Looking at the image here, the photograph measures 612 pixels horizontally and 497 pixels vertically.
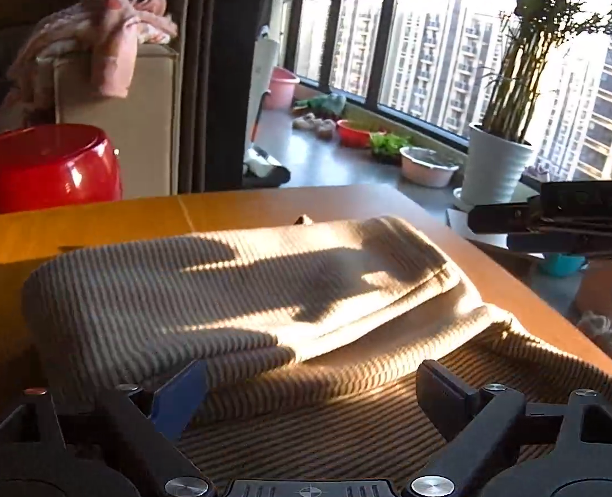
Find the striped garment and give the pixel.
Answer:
(241,298)

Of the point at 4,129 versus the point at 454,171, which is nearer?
the point at 4,129

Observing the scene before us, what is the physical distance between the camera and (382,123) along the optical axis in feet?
9.094

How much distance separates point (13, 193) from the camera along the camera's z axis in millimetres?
377

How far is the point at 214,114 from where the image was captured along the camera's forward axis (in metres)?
1.303

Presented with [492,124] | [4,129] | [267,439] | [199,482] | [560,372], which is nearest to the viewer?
[199,482]

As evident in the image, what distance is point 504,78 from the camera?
1677 mm

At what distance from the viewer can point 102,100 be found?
2.172 feet

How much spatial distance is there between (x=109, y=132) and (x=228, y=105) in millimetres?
687

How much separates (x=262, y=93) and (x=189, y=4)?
2.952 ft

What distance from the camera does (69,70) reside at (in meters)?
0.619

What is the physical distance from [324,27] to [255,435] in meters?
3.784

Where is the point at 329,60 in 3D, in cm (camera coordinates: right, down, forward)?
(20.1, -163.5, 339.4)

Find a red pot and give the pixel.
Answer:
(39, 170)

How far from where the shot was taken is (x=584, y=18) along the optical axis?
4.408ft

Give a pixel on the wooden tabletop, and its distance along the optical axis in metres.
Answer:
(0, 242), 0.300 metres

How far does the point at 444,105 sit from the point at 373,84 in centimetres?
67.9

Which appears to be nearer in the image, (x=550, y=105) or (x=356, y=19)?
(x=550, y=105)

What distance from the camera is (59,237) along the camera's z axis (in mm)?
321

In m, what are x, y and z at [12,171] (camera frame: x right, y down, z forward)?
(-0.325, -0.088, 0.375)
